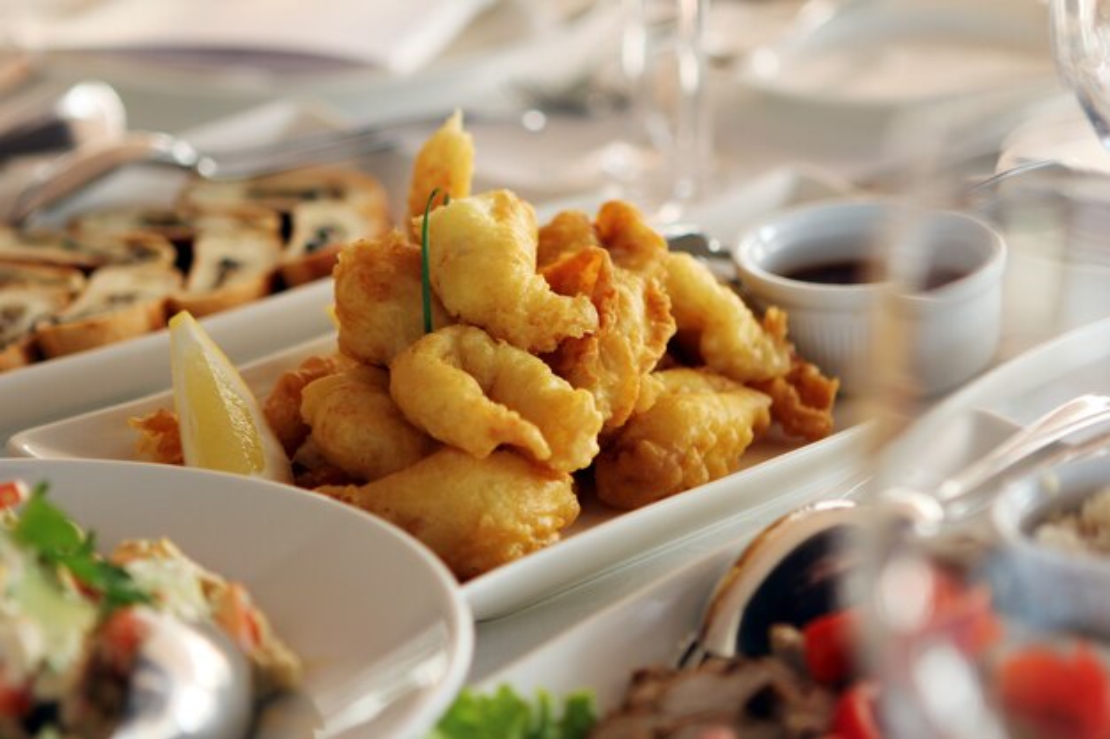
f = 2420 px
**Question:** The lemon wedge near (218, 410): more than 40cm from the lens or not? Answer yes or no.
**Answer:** yes

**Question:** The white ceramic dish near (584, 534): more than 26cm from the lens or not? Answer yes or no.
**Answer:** yes

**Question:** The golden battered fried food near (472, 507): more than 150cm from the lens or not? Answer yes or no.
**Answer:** no

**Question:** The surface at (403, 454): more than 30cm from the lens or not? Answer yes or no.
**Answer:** yes

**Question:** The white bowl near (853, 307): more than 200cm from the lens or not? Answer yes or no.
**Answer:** no

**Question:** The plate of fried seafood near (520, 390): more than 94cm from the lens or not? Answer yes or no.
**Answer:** no

